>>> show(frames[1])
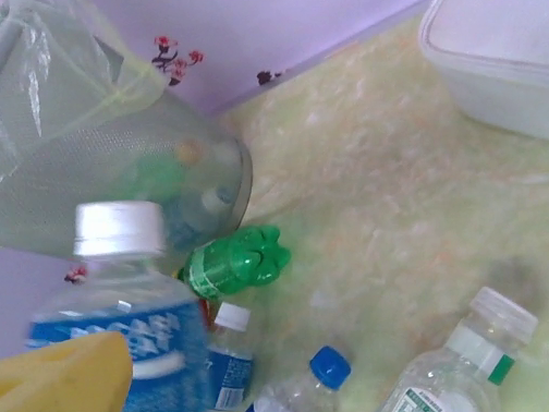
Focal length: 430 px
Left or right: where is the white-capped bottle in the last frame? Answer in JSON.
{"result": "right"}
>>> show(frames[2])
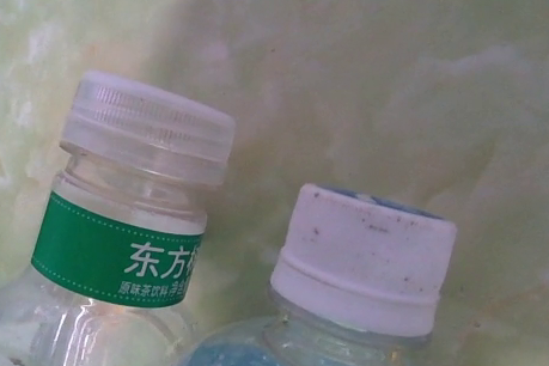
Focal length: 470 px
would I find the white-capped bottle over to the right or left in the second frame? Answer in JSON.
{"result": "left"}
